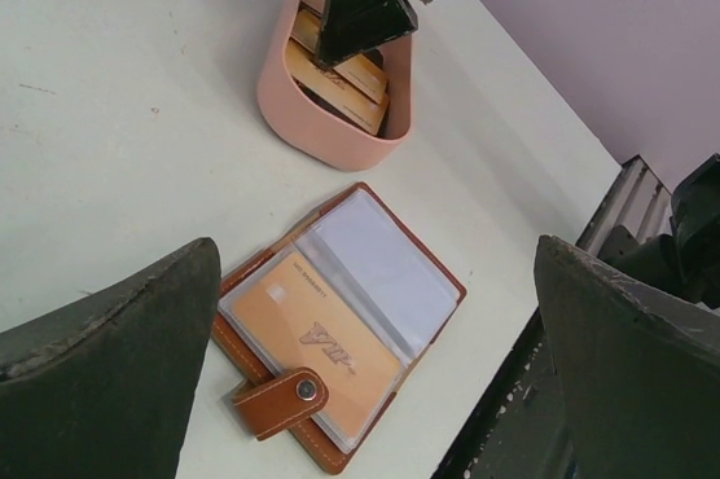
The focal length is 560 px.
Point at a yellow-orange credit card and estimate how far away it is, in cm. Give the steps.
Pixel: (293, 313)
Edge pixels: (261, 279), (378, 407)
Size in the image = √((378 − 261)² + (407 − 279)²) = 173 px
True size ≈ 8.7 cm
Depth = focal length × true size ÷ size in the image = 560 × 8.7 ÷ 173 = 28.2 cm
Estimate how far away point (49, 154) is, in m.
0.259
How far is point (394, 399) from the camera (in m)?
0.300
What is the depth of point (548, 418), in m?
0.359
